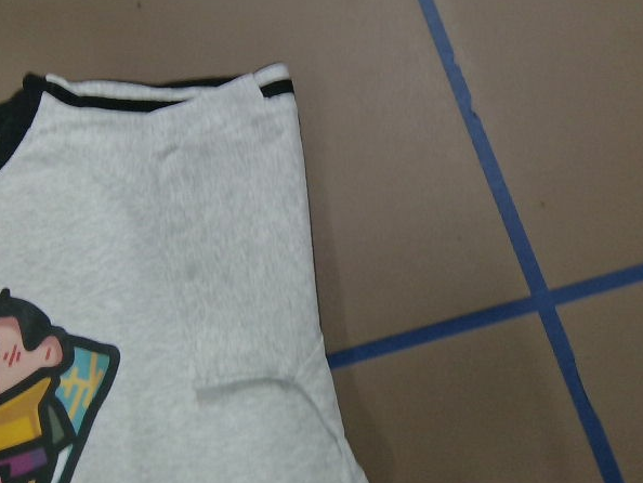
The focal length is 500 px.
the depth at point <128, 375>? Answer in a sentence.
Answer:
In this image, the depth of point <128, 375> is roughly 33.7 cm.
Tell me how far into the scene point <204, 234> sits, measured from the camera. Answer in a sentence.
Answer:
Point <204, 234> sits 35.1 cm from the camera.
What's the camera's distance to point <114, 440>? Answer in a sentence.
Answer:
The camera depth at point <114, 440> is 32.8 cm.
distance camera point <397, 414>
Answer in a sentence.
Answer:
Relative to the camera, point <397, 414> sits at a depth of 29.9 cm.
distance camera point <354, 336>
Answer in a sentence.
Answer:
The photo places point <354, 336> at a depth of 31.6 cm.
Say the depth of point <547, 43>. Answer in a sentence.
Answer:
The camera sees point <547, 43> at a depth of 33.4 cm.
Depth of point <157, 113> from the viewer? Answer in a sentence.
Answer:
The camera depth at point <157, 113> is 38.1 cm.
